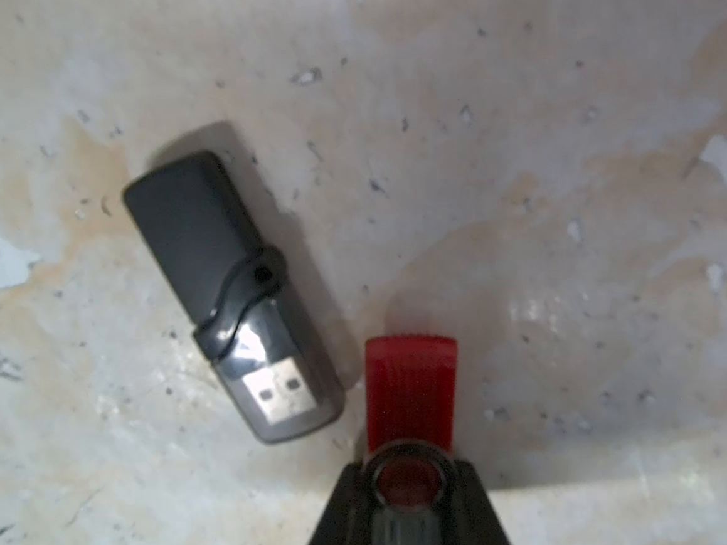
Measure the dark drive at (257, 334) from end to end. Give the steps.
Real span ≈ 5.5 cm
Endpoints: (169, 163), (308, 431)
Span in the image = √((308 − 169)² + (431 − 163)²) = 302 px
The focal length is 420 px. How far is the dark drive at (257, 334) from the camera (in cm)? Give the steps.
Depth = focal length × real span / span in the image = 420 × 5.5 / 302 = 7.6 cm
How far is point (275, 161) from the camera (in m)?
0.08
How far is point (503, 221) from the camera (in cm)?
8.2
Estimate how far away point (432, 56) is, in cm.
7.3
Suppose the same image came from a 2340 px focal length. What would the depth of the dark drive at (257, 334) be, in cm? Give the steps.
Depth = focal length × real span / span in the image = 2340 × 5.5 / 302 = 42.6 cm
